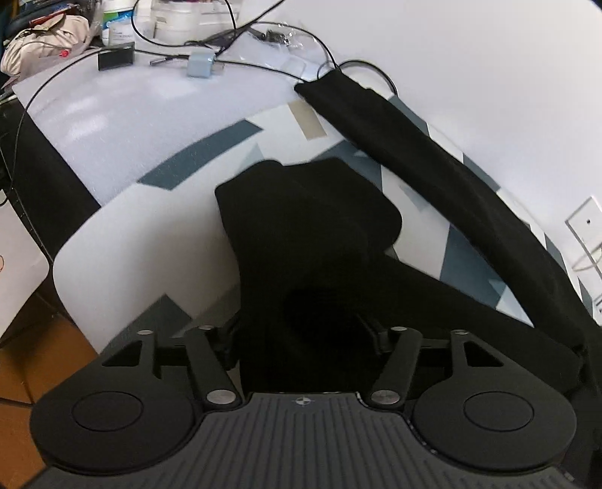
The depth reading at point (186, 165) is 24.7 cm.
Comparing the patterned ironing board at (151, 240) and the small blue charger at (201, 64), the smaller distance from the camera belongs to the patterned ironing board.
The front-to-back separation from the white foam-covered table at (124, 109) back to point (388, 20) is 12.7 cm.
